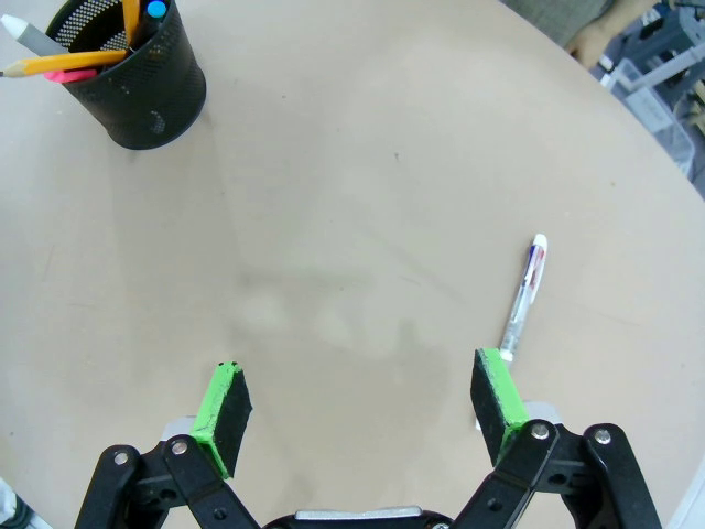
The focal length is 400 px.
Straight-line distance, the table @ (364,198) to the surface at (51,374)?
Answer: 24.8 cm
Straight-line distance, the surface at (480,355) to the holder @ (133,83)?
Answer: 19.7 cm
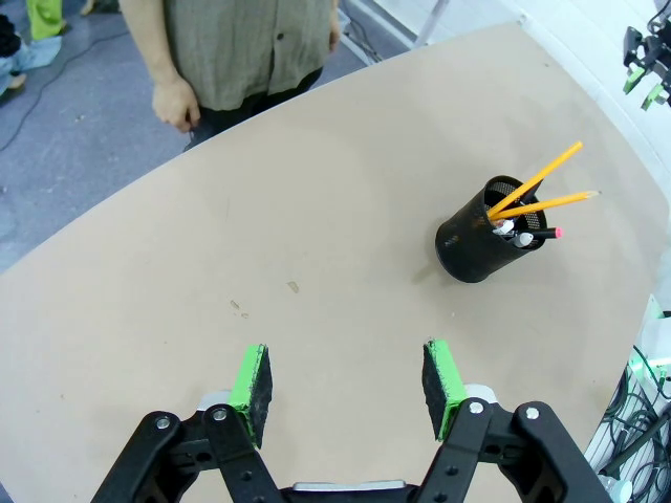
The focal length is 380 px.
Straight-line distance, the pen holder @ (476,236) to the dark pen @ (538,236)?
Answer: 6.1 cm
Straight-line distance, the surface at (346,245) to the surface at (345,397)?
Answer: 15.1 cm
